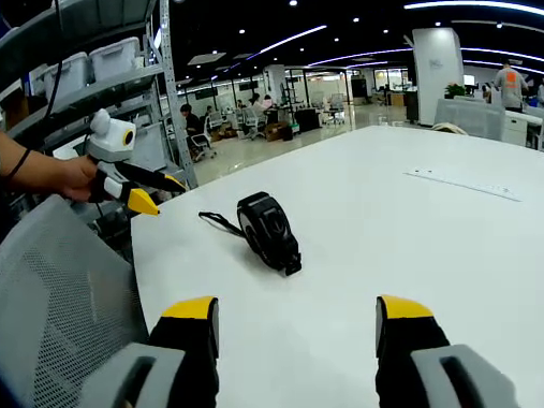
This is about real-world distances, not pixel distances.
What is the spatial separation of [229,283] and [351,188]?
314mm

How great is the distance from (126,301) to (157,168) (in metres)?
1.050

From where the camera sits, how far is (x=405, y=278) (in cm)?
21.6

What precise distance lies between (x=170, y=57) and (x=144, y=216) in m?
0.772

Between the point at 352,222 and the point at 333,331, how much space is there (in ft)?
0.633

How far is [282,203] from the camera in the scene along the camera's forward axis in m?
0.453

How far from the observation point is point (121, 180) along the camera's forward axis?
0.892ft

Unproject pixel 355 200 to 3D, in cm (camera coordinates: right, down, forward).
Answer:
(15.5, -0.6, 40.3)

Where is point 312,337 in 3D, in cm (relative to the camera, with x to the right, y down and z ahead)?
(3.5, 12.7, 18.6)

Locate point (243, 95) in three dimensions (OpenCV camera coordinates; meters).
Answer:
(-0.806, -2.785, 5.369)

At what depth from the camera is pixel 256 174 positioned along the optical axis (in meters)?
0.650

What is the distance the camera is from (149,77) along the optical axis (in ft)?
3.085

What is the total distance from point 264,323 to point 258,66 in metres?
6.206

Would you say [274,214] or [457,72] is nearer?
[274,214]

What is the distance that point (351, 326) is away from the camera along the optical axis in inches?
7.27

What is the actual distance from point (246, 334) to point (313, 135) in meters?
4.485

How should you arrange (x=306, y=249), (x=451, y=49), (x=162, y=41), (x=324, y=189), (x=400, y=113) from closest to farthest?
(x=306, y=249) < (x=324, y=189) < (x=162, y=41) < (x=451, y=49) < (x=400, y=113)

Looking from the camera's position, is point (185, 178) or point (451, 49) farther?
point (451, 49)

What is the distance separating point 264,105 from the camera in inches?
205.31

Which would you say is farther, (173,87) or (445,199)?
(173,87)

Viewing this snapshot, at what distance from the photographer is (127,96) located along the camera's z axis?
1141mm

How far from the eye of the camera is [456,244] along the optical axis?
0.230 m

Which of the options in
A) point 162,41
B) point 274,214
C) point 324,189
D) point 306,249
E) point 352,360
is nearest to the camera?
point 352,360
